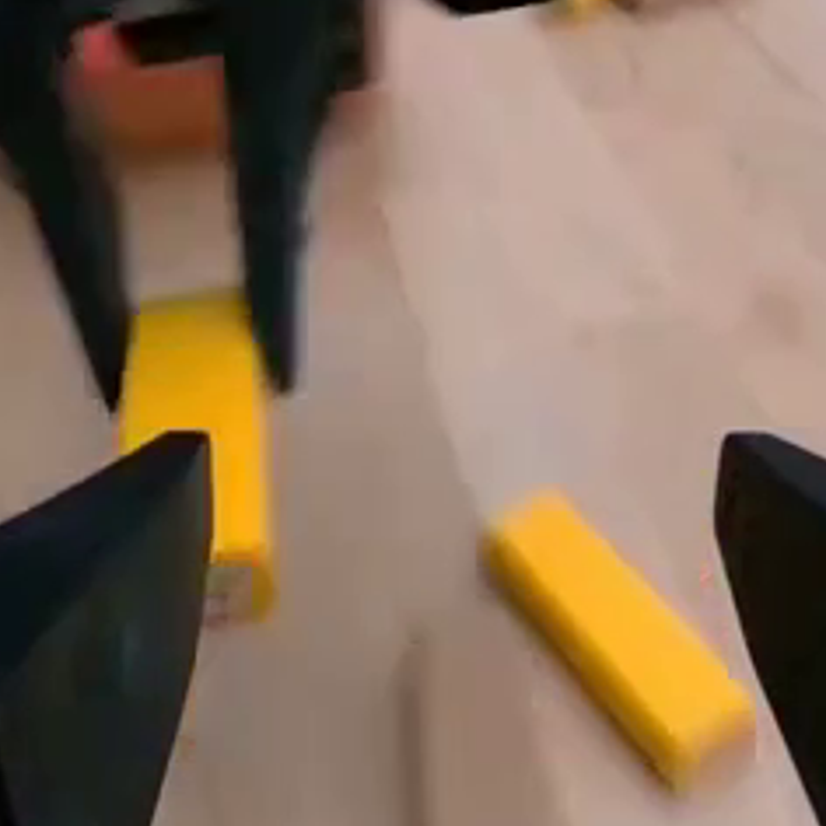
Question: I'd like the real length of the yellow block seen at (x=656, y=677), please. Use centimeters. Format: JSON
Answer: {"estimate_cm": 7.3}

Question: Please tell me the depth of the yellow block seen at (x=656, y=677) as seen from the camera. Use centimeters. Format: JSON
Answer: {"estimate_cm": 25.0}

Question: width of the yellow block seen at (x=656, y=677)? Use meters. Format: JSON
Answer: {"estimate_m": 0.026}

